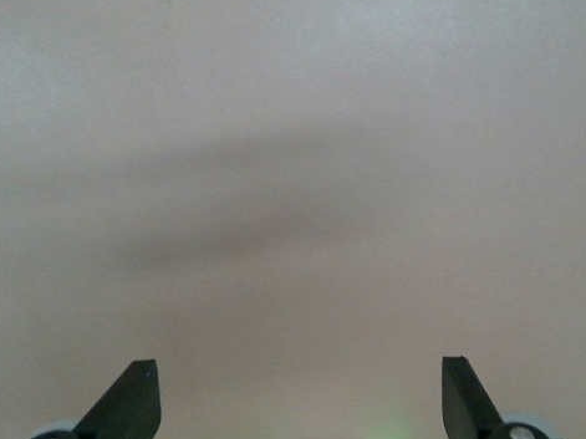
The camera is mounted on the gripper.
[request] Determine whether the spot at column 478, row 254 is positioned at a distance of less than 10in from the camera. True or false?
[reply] False
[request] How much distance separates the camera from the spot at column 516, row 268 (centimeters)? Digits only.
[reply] 63.1
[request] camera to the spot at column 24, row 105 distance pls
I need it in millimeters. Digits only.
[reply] 615
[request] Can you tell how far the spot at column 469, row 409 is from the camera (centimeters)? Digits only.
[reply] 11.7
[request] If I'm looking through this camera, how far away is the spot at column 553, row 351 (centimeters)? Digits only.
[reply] 66.5
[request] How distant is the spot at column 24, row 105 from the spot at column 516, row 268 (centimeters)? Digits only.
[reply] 66.9
